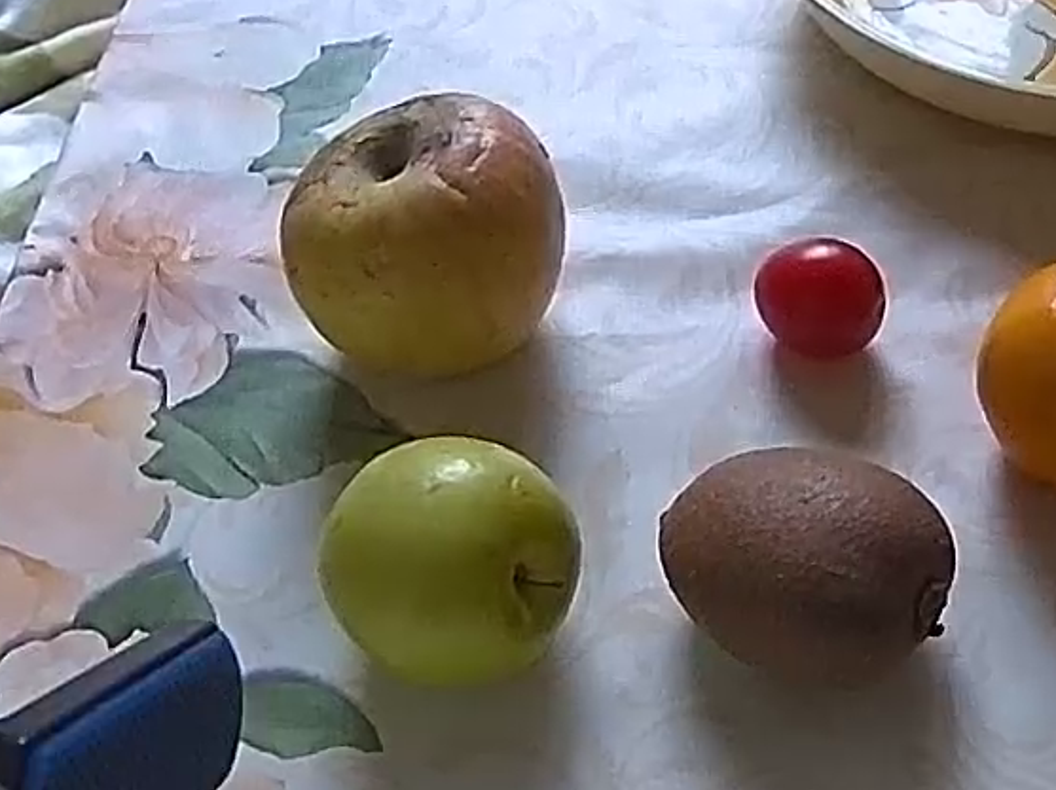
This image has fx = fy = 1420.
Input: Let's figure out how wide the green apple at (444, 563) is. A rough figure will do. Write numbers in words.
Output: Five centimetres.
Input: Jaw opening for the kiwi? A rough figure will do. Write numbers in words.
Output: Six centimetres.
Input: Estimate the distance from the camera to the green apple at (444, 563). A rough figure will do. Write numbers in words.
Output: Twenty-seven centimetres.
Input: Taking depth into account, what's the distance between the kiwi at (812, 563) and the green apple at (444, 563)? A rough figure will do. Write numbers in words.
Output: Seven centimetres.
